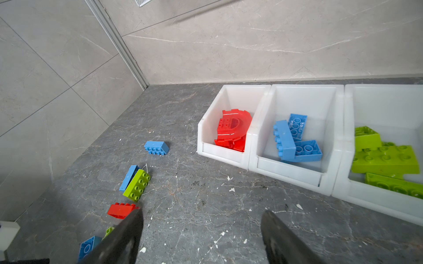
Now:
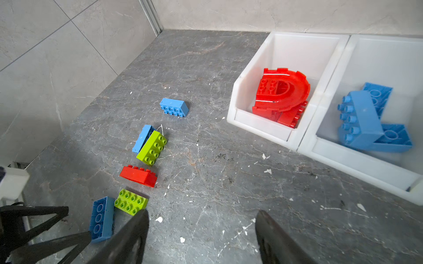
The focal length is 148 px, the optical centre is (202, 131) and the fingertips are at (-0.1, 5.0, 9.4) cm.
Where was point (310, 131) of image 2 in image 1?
[252, 153]
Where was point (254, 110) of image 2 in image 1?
[216, 142]
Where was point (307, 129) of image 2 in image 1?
[250, 151]
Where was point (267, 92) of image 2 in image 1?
[224, 127]
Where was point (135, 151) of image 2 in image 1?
[122, 189]
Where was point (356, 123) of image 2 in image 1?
[280, 143]
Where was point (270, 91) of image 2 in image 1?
[226, 127]
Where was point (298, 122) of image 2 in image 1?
[244, 147]
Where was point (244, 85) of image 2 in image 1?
[207, 124]
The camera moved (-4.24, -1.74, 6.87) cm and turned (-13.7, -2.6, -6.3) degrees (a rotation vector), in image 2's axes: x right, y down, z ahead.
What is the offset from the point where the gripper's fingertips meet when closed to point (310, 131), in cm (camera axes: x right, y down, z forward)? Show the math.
In image 1: (252, 153)
Lens distortion: small
With the camera's turn undone = (252, 153) rotated by (13.7, 2.6, 6.3) degrees = (258, 123)
Parallax in x = 258 - 310 = -52 px
Pixels from centre = 258 - 202 = 56 px
Depth = (focal length * move right - pixels from centre * move ahead) / parallax = (148 * (-4.24) - 56 * 6.87) / (-52) = (-627.52 - 384.72) / (-52) = -1012.24 / (-52) = 19.5 cm
Right of the camera = (x - centre x) * depth / focal length = (310 - 202) * 19.5 / 148 = 14.2 cm
Down from the camera = (y - centre y) * depth / focal length = (131 - 131) * 19.5 / 148 = 0.0 cm
From the fingertips = (right, down, depth) - fingertips = (14.2, 0.0, 19.5) - (-0.1, 5.0, 9.4) = (14.3, -5.0, 10.1) cm
Between the fingers? no
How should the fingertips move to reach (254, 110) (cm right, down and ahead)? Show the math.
In image 1: (216, 142)
Lens distortion: small
With the camera's turn undone = (216, 142) rotated by (13.7, 2.6, 6.3) degrees = (224, 108)
Parallax in x = 224 - 254 = -30 px
Pixels from centre = 224 - 202 = 22 px
Depth = (focal length * move right - pixels from centre * move ahead) / parallax = (148 * (-4.24) - 22 * 6.87) / (-30) = (-627.52 - 151.14) / (-30) = -778.66 / (-30) = 26.0 cm
Right of the camera = (x - centre x) * depth / focal length = (254 - 202) * 26.0 / 148 = 9.1 cm
Down from the camera = (y - centre y) * depth / focal length = (110 - 131) * 26.0 / 148 = -3.7 cm
From the fingertips = (right, down, depth) - fingertips = (9.1, -3.7, 26.0) - (-0.1, 5.0, 9.4) = (9.2, -8.7, 16.6) cm
Between the fingers? no
